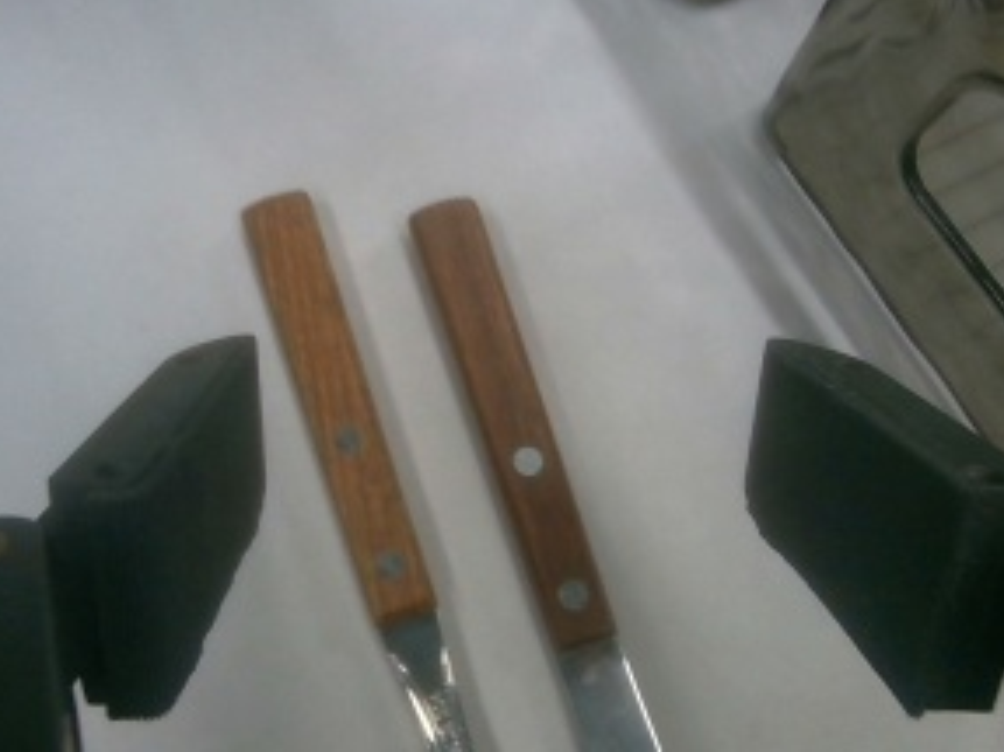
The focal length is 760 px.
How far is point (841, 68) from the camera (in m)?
0.149
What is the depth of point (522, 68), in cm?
19.2
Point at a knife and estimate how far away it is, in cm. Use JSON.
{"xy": [467, 281], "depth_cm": 16.7}
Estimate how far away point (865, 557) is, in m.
0.078
